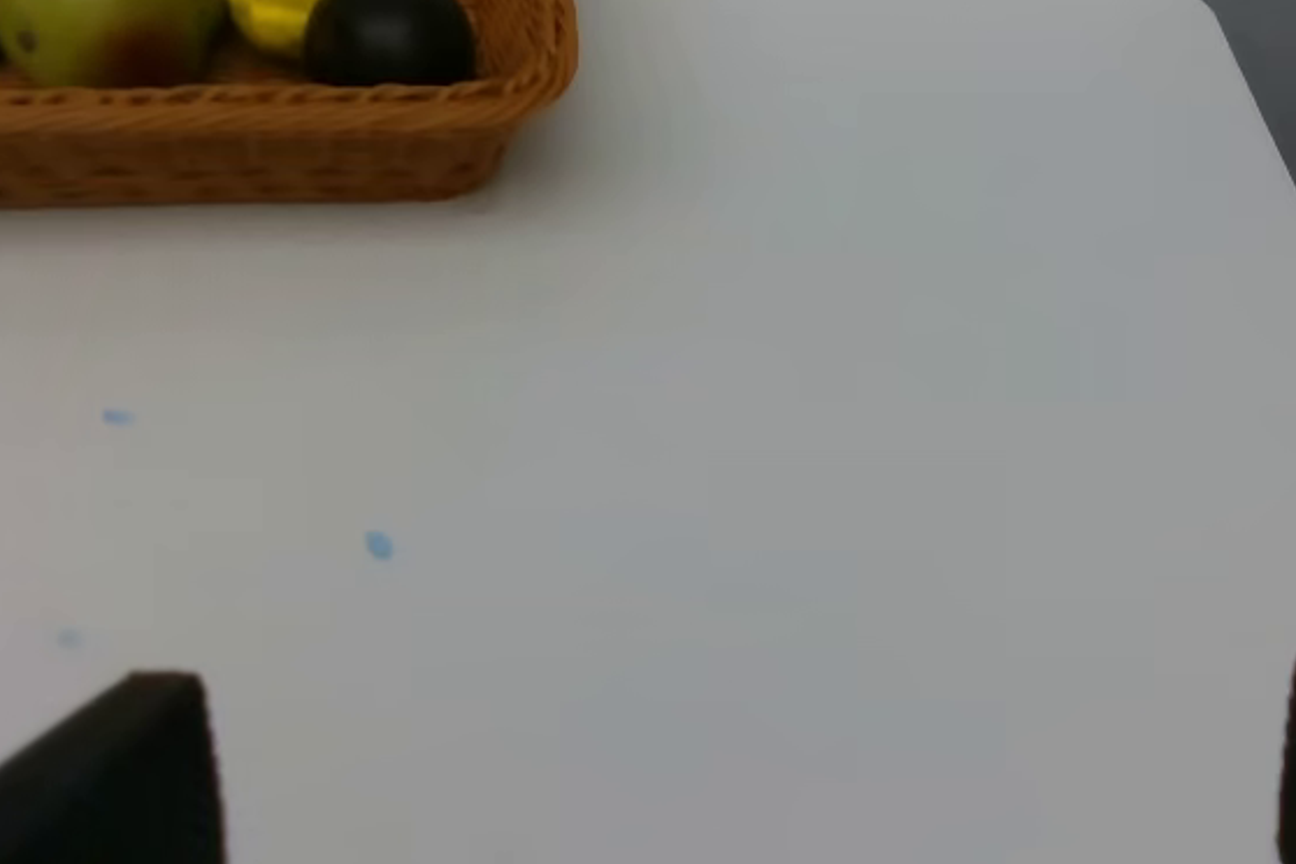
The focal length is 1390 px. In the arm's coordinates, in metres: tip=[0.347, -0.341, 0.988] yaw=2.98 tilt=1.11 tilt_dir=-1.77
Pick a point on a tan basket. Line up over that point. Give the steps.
Tan basket: at (256, 133)
Going straight down, the gripper lands: below the picture
Gap right in the picture ≈ -0.140 m
Gap up in the picture ≈ 0.321 m
Picture right, in the arm's axes = (cos(yaw), sin(yaw)) = (cos(2.98), sin(2.98)) = (-0.987, 0.161)
Picture up, in the arm's axes = (-sin(yaw), cos(yaw)) = (-0.161, -0.987)
Move = gap right · picture right + gap up · picture up = -0.140 · (-0.987, 0.161) + 0.321 · (-0.161, -0.987) = (0.086, -0.339) m
Target = tip + move = (0.347, -0.341) + (0.086, -0.339) = (0.433, -0.680) m
Distance to move = √(0.086² + (-0.339)²) = 0.350 m
Lined up already (within 0.02 m)? 0.350 ≥ 0.02, so no
